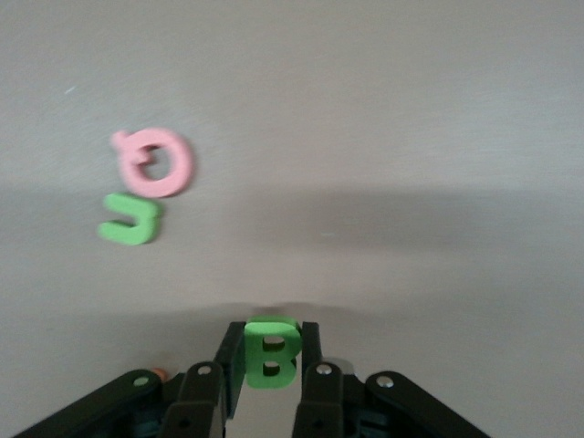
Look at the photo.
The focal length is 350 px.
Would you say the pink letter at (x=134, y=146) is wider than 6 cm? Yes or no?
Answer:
no
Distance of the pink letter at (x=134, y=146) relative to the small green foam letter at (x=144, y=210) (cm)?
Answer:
3.1
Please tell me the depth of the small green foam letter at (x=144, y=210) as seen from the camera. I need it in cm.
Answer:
17.1
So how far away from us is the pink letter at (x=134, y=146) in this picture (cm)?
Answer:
16.7
